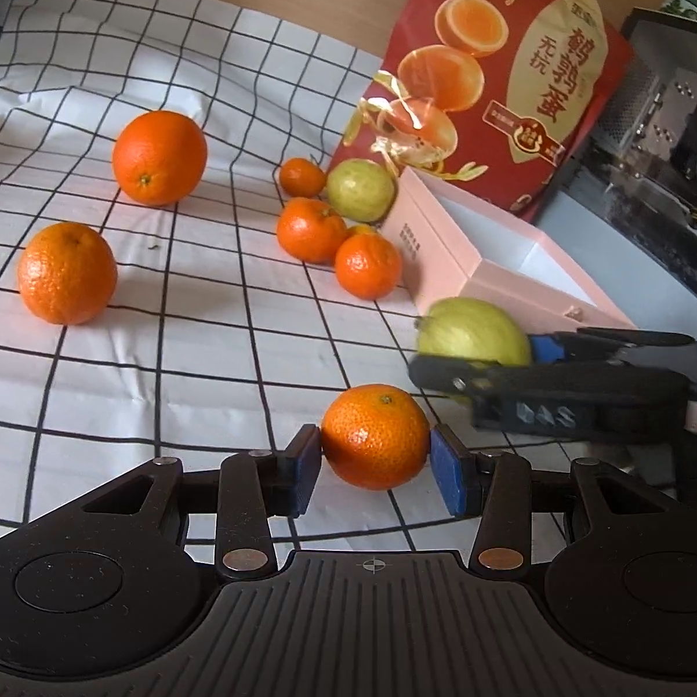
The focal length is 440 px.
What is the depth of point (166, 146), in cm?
24.0
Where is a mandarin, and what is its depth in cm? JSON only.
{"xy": [376, 431], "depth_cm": 13.6}
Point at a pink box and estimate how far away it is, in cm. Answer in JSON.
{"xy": [459, 245], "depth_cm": 29.5}
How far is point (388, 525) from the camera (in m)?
0.164
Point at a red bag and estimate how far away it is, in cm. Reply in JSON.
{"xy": [501, 67], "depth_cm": 38.4}
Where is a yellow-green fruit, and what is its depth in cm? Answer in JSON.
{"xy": [459, 326], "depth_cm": 22.9}
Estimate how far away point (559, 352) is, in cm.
24.2
